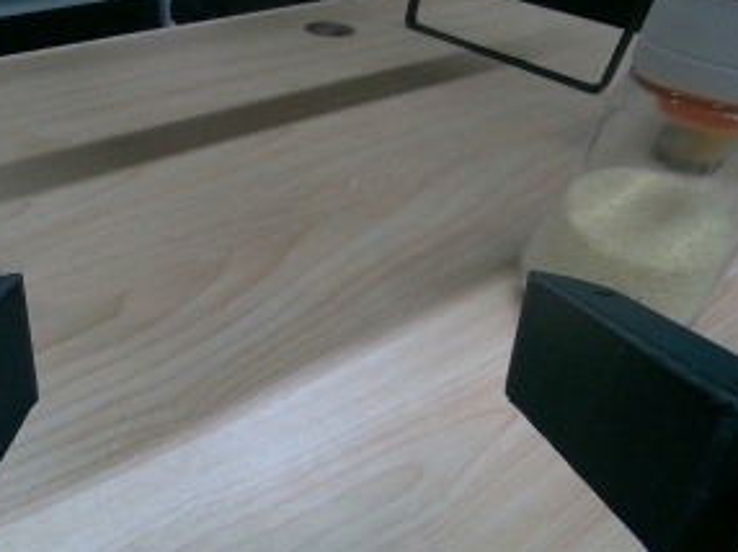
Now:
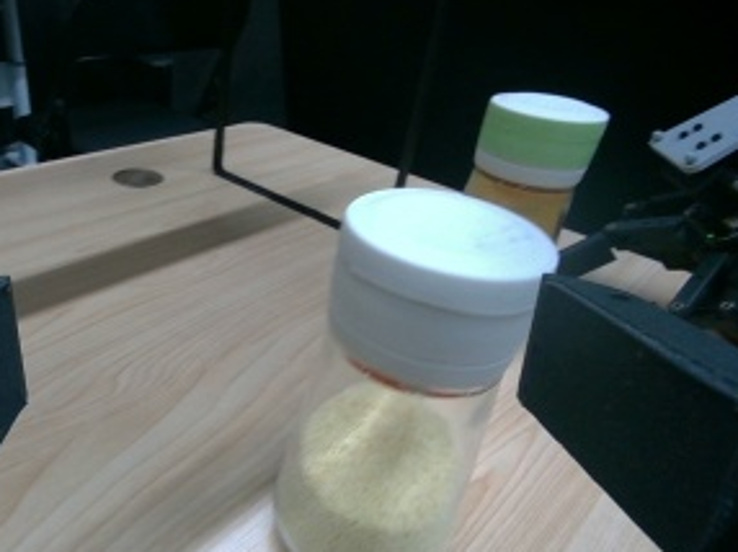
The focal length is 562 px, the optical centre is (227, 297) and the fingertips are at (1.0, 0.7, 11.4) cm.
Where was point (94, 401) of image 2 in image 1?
[331, 195]
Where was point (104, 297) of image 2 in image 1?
[315, 124]
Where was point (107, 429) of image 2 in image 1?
[347, 215]
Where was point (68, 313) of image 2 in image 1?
[289, 132]
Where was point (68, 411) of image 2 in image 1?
[309, 201]
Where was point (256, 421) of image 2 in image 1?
[485, 221]
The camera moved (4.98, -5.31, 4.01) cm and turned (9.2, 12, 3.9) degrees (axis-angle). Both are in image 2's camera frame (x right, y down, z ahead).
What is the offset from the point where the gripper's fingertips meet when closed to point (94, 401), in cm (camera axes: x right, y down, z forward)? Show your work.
In image 1: (331, 195)
Lens distortion: small
Corrected for the turn = (331, 195) rotated by (-9.2, -12, -3.9) degrees = (207, 285)
Disparity in y = 285 - 401 = -116 px
Pixels from centre = 285 - 297 = -12 px
Depth = (focal length * move down - pixels from centre * move ahead) / disparity = (562 * (-5.31) - (-12) * 4.01) / (-116) = (-2984.22 - (-48.12)) / (-116) = -2936.1 / (-116) = 25.3 cm
Right of the camera = (x - centre x) * depth / focal length = (94 - 227) * 25.3 / 562 = -6.0 cm
Down from the camera = (y - centre y) * depth / focal length = (401 - 297) * 25.3 / 562 = 4.7 cm
Offset = (right, down, depth) - fingertips = (-6.0, 4.7, 25.3) - (1.0, 0.7, 11.4) = (-7.0, 4.0, 13.9) cm
If I closed now, would that point be between the fingertips? no
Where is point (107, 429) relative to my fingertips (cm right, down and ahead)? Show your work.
In image 1: (347, 215)
Lens distortion: small
Corrected for the turn = (347, 215) rotated by (-9.2, -12, -3.9) degrees = (224, 303)
Disparity in y = 303 - 429 = -126 px
Pixels from centre = 303 - 297 = 6 px
Depth = (focal length * move down - pixels from centre * move ahead) / disparity = (562 * (-5.31) - 6 * 4.01) / (-126) = (-2984.22 - 24.06) / (-126) = -3008.28 / (-126) = 23.9 cm
Right of the camera = (x - centre x) * depth / focal length = (107 - 227) * 23.9 / 562 = -5.1 cm
Down from the camera = (y - centre y) * depth / focal length = (429 - 297) * 23.9 / 562 = 5.6 cm
Offset = (right, down, depth) - fingertips = (-5.1, 5.6, 23.9) - (1.0, 0.7, 11.4) = (-6.1, 4.9, 12.5) cm
If I closed now, would that point be between the fingertips? no
